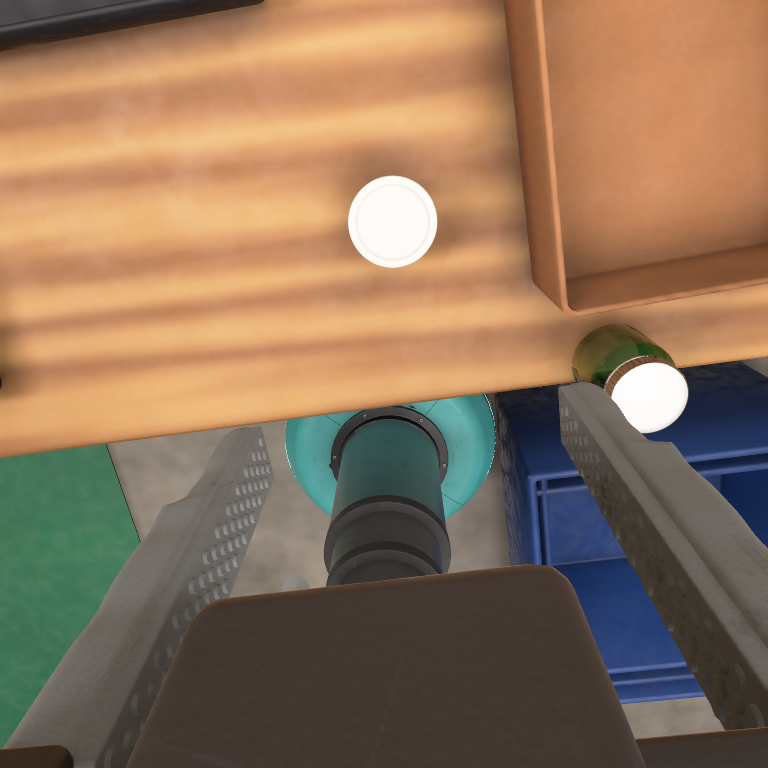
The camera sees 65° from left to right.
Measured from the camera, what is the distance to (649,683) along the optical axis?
1230 millimetres

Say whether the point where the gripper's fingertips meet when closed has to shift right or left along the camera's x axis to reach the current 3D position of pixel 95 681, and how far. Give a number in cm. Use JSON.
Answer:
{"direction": "left", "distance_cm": 4.9}

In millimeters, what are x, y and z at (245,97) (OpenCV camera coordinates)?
(-106, -219, 462)

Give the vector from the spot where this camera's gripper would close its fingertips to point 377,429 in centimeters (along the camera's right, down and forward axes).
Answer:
(-1.8, 5.6, 76.0)

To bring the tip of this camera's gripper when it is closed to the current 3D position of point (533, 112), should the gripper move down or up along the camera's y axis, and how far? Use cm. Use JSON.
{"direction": "up", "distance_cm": 19.2}

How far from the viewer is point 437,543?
0.736m

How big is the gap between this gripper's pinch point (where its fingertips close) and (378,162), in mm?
362

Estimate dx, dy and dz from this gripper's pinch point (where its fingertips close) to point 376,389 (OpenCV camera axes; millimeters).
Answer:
(-14, -9, 378)

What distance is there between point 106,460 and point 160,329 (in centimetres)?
106.8

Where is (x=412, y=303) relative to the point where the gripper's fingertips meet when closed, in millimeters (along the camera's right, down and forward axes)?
(17, -82, 349)

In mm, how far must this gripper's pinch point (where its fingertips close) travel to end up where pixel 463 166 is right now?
364

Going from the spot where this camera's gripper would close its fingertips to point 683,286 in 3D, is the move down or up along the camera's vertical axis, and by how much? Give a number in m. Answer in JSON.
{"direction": "up", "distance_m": 0.081}

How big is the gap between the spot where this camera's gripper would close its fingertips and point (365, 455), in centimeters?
69.8

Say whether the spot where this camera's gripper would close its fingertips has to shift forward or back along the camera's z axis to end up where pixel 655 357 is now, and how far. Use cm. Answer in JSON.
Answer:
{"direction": "forward", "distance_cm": 28.1}

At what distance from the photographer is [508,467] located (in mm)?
1290

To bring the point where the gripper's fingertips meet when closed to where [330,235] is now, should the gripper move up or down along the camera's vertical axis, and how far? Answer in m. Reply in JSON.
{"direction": "up", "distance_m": 0.136}

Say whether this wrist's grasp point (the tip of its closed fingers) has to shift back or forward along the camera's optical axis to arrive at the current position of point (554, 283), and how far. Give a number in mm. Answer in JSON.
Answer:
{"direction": "forward", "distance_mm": 254}

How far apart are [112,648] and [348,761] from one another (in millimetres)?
72

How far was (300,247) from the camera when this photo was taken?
50.1 cm

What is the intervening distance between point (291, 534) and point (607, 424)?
1471mm
